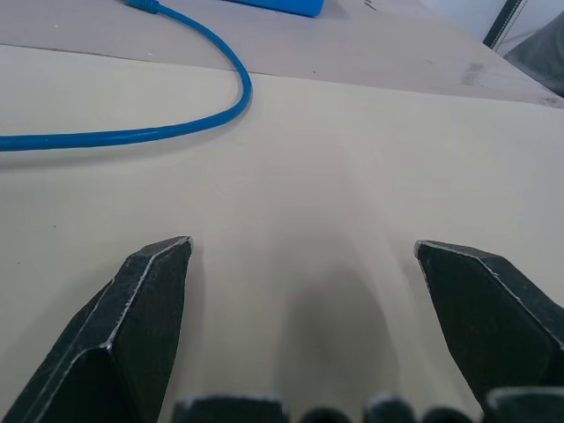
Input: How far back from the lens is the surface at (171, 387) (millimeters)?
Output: It's about 76 mm away.
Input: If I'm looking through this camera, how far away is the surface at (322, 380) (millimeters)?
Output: Roughly 91 mm from the viewpoint.
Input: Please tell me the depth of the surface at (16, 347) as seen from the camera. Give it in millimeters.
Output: The surface at (16, 347) sits about 82 mm away.
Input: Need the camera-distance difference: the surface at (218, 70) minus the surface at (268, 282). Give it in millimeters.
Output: 86 mm more distance.
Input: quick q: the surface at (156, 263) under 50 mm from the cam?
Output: no
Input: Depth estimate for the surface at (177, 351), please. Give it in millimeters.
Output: I'd say 89 mm.
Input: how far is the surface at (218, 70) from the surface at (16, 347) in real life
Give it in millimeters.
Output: Straight line: 160 mm.
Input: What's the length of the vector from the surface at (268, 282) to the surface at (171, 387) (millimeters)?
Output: I get 41 mm.
